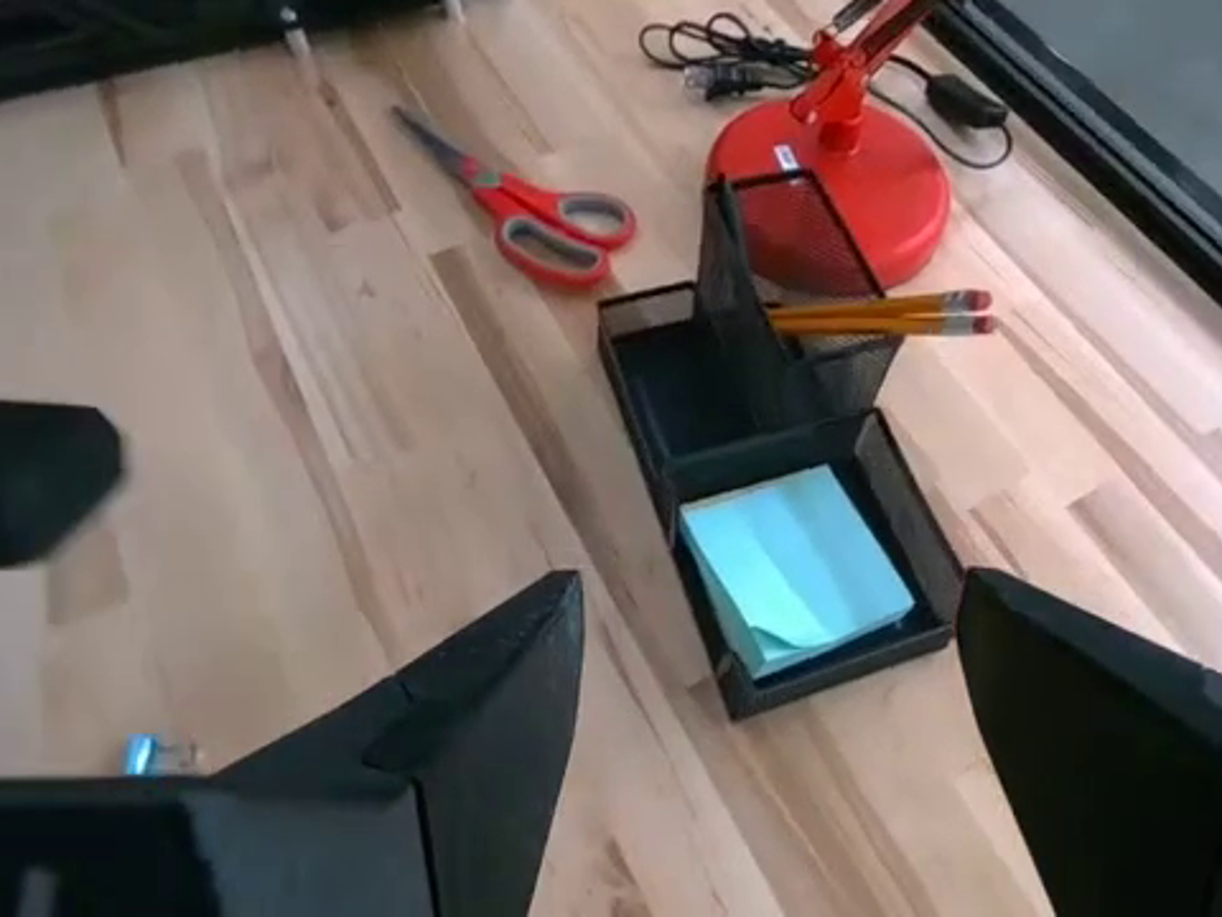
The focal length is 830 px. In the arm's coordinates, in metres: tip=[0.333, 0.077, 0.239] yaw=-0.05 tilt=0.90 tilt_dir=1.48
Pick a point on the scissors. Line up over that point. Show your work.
Scissors: at (548, 243)
Spot straight below the gripper: (699, 831)
Offset right in the picture ≈ -0.086 m
Offset up in the picture ≈ 0.305 m
Picture right, in the arm's axes = (cos(yaw), sin(yaw)) = (cos(-0.05), sin(-0.05)) = (0.999, -0.050)
Picture up, in the arm's axes = (-sin(yaw), cos(yaw)) = (0.050, 0.999)
Move = offset right * picture right + offset up * picture up = -0.086 * (0.999, -0.050) + 0.305 * (0.050, 0.999) = (-0.071, 0.309) m
New position = tip + move = (0.333, 0.077) + (-0.071, 0.309) = (0.262, 0.386) m
Distance to move = sqrt((-0.071)^2 + 0.309^2) = 0.317 m
Already lined up (within 0.02 m)? 0.317 >= 0.02, so no
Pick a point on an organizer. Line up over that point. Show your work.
Organizer: at (747, 403)
Spot straight below the gripper: (699, 831)
Offset right in the picture ≈ 0.020 m
Offset up in the picture ≈ 0.179 m
Picture right, in the arm's axes = (cos(yaw), sin(yaw)) = (cos(-0.05), sin(-0.05)) = (0.999, -0.050)
Picture up, in the arm's axes = (-sin(yaw), cos(yaw)) = (0.050, 0.999)
Move = offset right * picture right + offset up * picture up = 0.020 * (0.999, -0.050) + 0.179 * (0.050, 0.999) = (0.029, 0.178) m
New position = tip + move = (0.333, 0.077) + (0.029, 0.178) = (0.362, 0.255) m
Distance to move = sqrt(0.029^2 + 0.178^2) = 0.180 m
Already lined up (within 0.02 m)? 0.180 >= 0.02, so no
